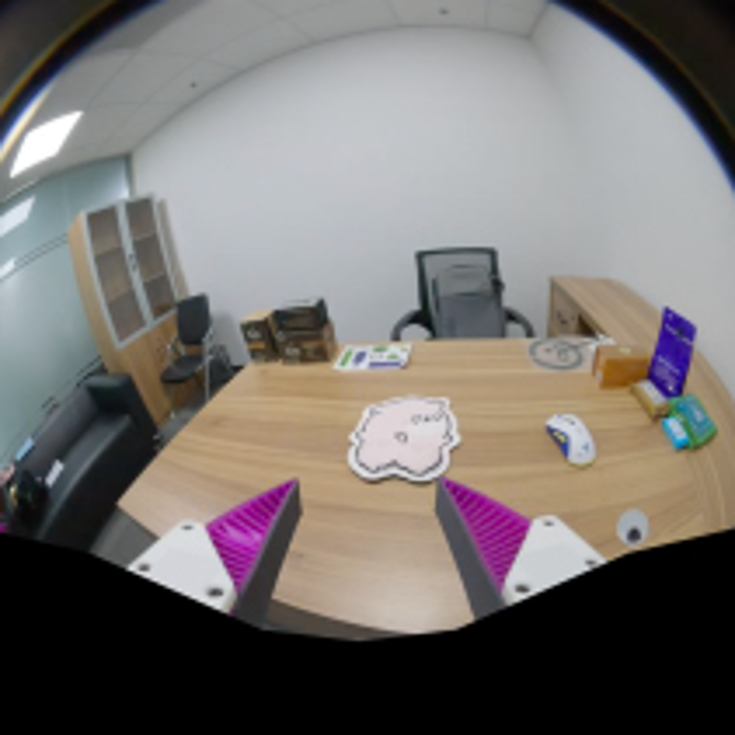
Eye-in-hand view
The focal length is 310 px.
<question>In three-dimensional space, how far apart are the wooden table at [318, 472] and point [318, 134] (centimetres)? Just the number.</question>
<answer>195.1</answer>
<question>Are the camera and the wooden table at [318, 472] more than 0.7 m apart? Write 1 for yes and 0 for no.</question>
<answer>0</answer>
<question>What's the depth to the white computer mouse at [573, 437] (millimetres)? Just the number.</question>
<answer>404</answer>
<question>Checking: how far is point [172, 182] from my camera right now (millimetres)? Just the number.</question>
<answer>1836</answer>
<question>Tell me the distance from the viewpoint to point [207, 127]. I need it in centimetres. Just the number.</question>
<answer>153.3</answer>
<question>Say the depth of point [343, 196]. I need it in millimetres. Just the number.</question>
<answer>1694</answer>
